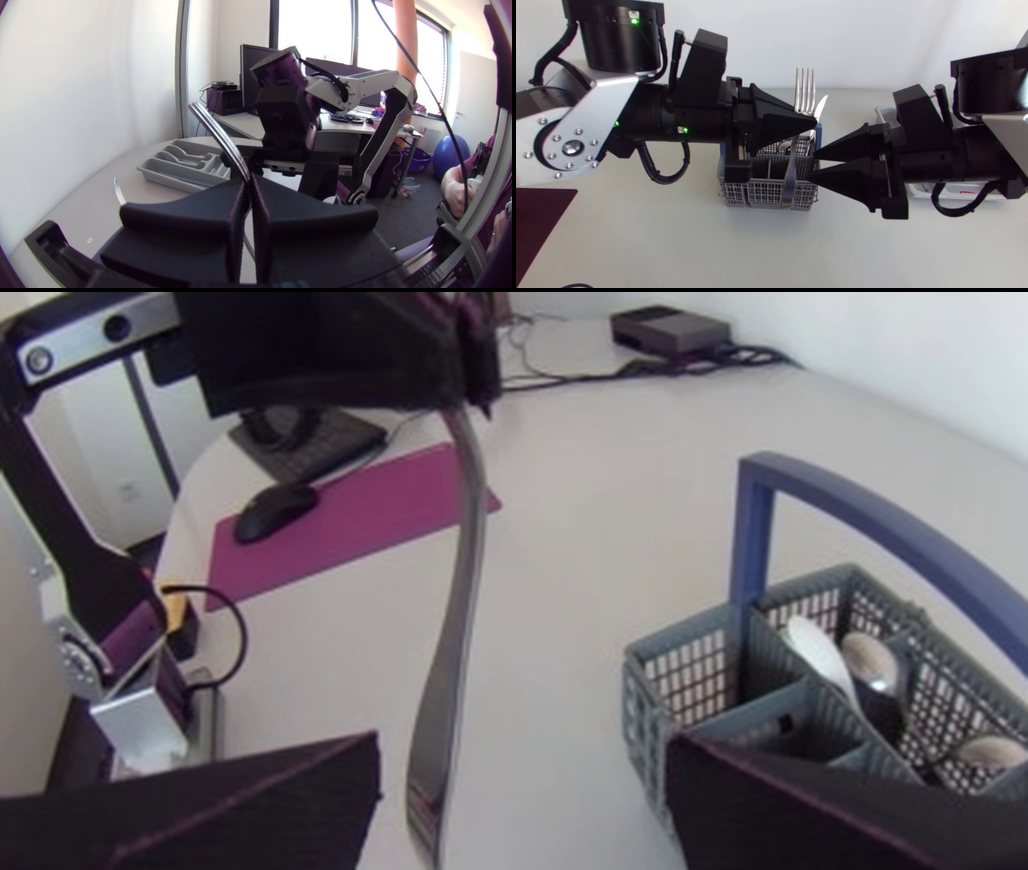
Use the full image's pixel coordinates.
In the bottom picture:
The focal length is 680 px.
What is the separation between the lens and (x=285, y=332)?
0.417ft

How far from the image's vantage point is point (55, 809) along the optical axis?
0.176 ft

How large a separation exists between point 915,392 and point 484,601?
25.34 inches

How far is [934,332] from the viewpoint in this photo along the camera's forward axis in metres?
0.701

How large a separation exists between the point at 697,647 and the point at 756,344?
2.955ft

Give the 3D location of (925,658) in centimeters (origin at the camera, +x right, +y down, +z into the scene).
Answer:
(20.9, 4.0, 30.0)

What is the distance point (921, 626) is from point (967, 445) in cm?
54.0

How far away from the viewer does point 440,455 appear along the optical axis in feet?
3.026

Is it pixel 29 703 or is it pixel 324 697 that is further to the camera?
pixel 29 703

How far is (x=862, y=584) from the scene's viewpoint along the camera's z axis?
34.7 cm

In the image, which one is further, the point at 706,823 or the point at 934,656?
the point at 934,656

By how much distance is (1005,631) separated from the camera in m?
0.162

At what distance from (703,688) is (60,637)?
16.23 inches

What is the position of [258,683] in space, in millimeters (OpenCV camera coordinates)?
(-227, 91, 570)

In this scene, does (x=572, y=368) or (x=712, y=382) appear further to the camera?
(x=572, y=368)

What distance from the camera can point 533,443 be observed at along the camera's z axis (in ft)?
2.965

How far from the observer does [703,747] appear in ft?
0.324
